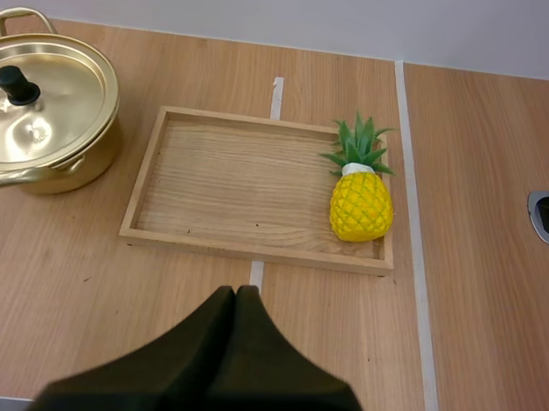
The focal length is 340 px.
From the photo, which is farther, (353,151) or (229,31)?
(229,31)

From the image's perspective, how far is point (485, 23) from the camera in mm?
416

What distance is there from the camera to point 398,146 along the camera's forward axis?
41.2 cm

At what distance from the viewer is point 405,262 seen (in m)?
0.349

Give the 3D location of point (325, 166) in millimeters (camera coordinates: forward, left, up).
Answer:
(383, -58, 44)

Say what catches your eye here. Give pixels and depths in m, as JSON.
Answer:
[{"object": "pineapple", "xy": [361, 202], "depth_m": 0.301}, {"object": "tray", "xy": [239, 184], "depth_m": 0.366}]

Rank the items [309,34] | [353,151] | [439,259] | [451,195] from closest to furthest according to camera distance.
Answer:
[353,151] < [439,259] < [451,195] < [309,34]

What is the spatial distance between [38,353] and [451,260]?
1.320 ft

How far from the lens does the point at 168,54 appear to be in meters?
0.453

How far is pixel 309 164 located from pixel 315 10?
7.95 inches

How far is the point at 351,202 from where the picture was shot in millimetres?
304

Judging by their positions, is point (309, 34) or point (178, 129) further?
point (309, 34)

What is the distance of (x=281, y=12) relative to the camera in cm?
42.9

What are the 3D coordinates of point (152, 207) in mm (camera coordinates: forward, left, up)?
(347, 125, -2)

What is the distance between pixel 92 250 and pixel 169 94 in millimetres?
211

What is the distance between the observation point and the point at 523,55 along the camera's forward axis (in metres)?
0.451

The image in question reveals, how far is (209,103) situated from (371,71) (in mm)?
226

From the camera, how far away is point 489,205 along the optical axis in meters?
0.385
